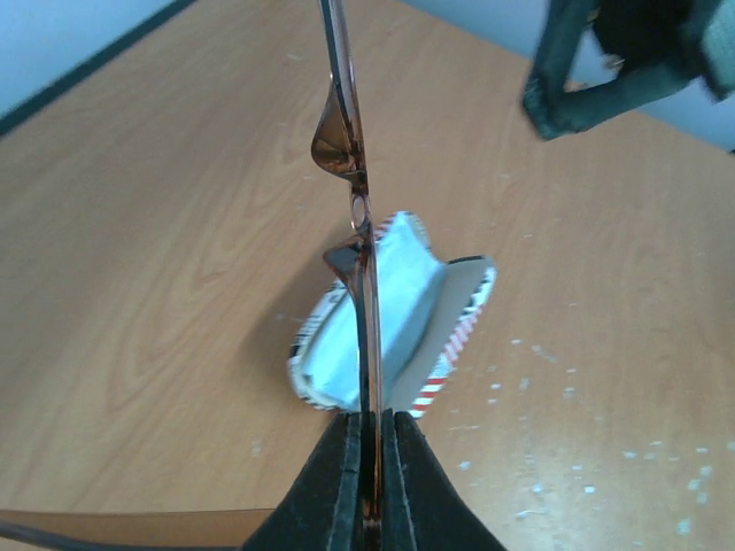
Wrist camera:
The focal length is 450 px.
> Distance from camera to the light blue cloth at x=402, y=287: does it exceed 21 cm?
Yep.
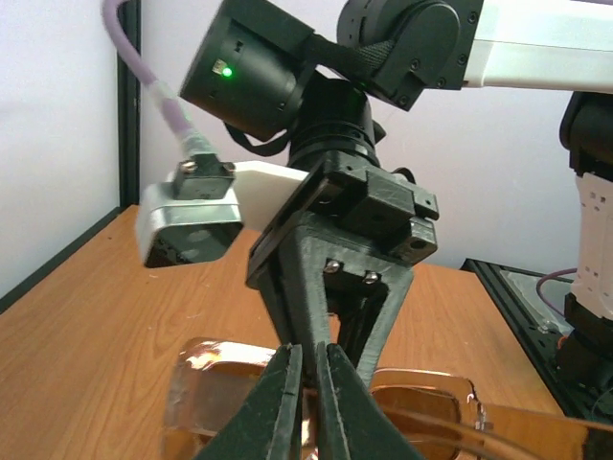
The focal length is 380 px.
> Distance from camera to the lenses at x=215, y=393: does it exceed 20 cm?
Nope.
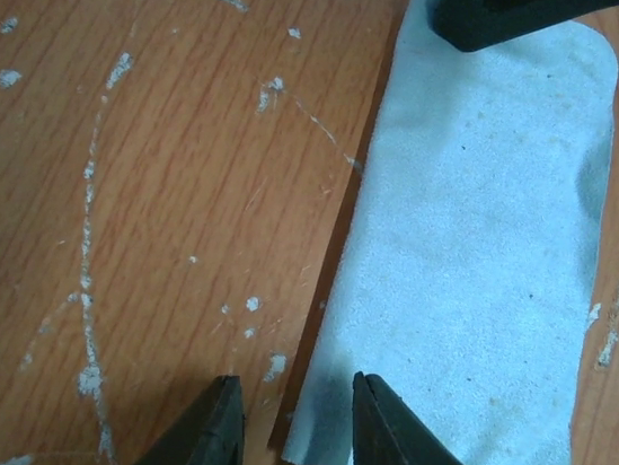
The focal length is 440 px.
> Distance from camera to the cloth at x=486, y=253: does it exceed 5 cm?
Yep.
